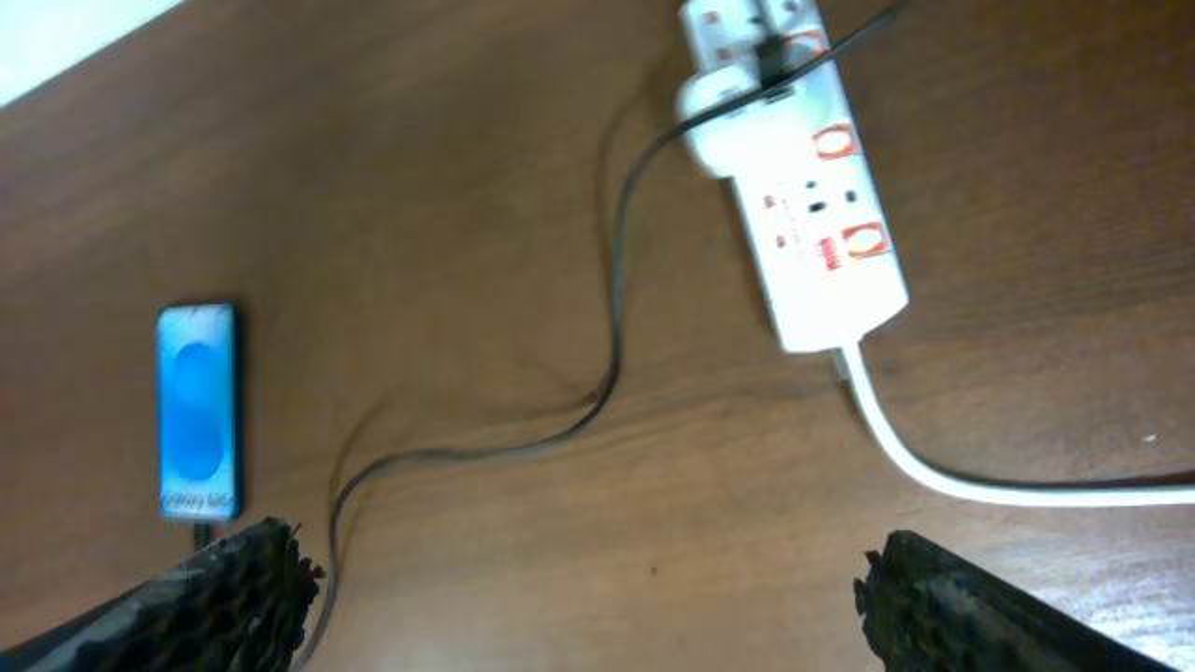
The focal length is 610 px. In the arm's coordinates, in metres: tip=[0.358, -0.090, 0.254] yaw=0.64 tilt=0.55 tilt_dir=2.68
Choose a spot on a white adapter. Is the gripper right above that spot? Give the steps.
White adapter: at (719, 131)
Where the gripper would land: (717, 418)
Gap right in the image ~ 0.007 m
Gap up in the image ~ 0.150 m
Image right, in the arm's axes = (cos(yaw), sin(yaw)) = (cos(0.64), sin(0.64)) = (0.802, 0.597)
Image up, in the arm's axes = (-sin(yaw), cos(yaw)) = (-0.597, 0.802)
Move = gap right * image right + gap up * image up = 0.007 * (0.802, 0.597) + 0.150 * (-0.597, 0.802) = (-0.084, 0.124) m
Goal = tip + move = (0.358, -0.090) + (-0.084, 0.124) = (0.274, 0.034) m
Length of the move = sqrt((-0.084)**2 + 0.124**2) = 0.150 m
Lined up (within 0.02 m)? 0.150 >= 0.02, so no
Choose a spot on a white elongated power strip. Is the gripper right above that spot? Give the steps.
White elongated power strip: at (822, 224)
Where the gripper would land: (717, 418)
Gap right in the image ~ 0.057 m
Gap up in the image ~ 0.105 m
Image right, in the arm's axes = (cos(yaw), sin(yaw)) = (cos(0.64), sin(0.64)) = (0.802, 0.597)
Image up, in the arm's axes = (-sin(yaw), cos(yaw)) = (-0.597, 0.802)
Move = gap right * image right + gap up * image up = 0.057 * (0.802, 0.597) + 0.105 * (-0.597, 0.802) = (-0.017, 0.118) m
Goal = tip + move = (0.358, -0.090) + (-0.017, 0.118) = (0.341, 0.028) m
Length of the move = sqrt((-0.017)**2 + 0.118**2) = 0.119 m
Lined up (within 0.02 m)? 0.119 >= 0.02, so no
